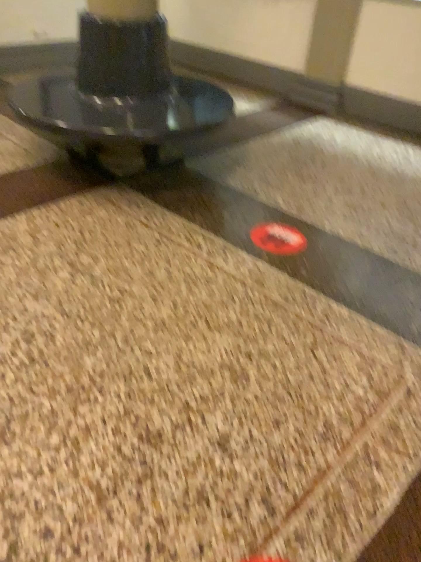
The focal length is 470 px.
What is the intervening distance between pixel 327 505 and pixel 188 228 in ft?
5.13

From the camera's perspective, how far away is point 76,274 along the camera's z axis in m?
2.10

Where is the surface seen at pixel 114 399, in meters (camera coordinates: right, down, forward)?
(-0.32, 0.41, 1.55)

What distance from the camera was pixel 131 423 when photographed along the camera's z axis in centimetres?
147

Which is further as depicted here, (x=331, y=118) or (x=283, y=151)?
(x=331, y=118)

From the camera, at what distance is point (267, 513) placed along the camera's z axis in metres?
1.27

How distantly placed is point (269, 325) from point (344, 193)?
4.83ft

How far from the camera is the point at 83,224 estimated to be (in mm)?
2461

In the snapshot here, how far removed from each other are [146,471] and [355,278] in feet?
4.46

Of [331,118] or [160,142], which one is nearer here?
[160,142]

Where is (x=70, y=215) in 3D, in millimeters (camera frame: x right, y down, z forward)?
(-755, -323, 2527)

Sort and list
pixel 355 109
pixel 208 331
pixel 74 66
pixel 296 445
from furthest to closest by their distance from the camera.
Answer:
pixel 355 109 → pixel 74 66 → pixel 208 331 → pixel 296 445

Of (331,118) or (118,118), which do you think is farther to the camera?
(331,118)

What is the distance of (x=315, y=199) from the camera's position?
2.91m

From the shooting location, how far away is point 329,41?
425cm

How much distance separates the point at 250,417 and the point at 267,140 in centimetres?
276

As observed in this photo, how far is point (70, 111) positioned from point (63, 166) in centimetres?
56

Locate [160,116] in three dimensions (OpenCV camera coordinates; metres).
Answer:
(-0.28, -0.88, 2.60)

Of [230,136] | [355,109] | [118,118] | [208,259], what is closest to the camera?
[208,259]

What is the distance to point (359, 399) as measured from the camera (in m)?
1.62

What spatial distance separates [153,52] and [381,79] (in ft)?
7.85

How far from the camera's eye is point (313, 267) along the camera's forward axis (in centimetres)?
228

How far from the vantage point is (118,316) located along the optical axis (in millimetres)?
1889
